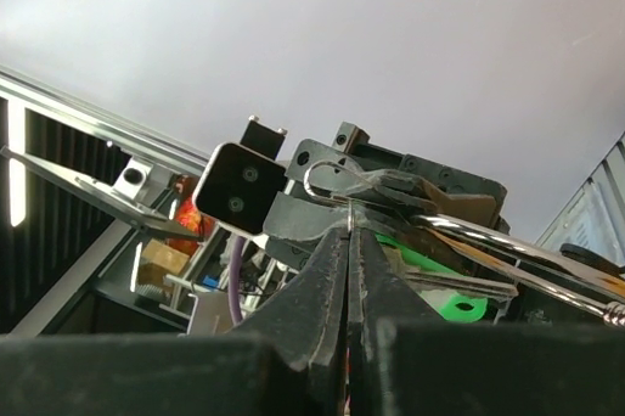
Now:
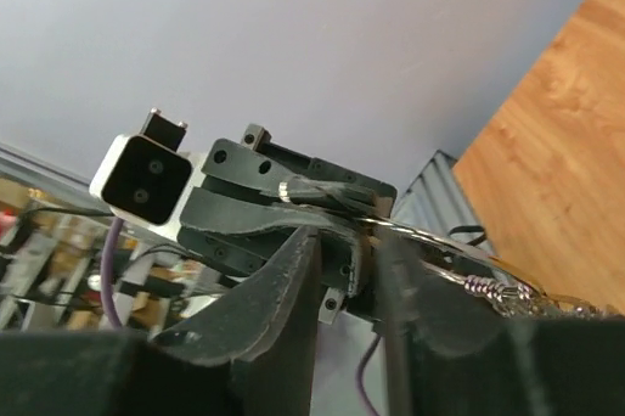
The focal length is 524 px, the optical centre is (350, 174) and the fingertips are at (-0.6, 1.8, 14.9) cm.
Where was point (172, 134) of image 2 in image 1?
[269, 141]
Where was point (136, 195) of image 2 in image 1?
[231, 204]
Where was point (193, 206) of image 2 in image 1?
[276, 212]
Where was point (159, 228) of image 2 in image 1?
[255, 237]
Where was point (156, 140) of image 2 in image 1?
[251, 147]
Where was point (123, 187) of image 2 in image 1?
[217, 197]
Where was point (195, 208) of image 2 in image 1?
[276, 215]
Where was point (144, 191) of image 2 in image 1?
[239, 200]
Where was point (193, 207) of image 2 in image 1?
[275, 214]
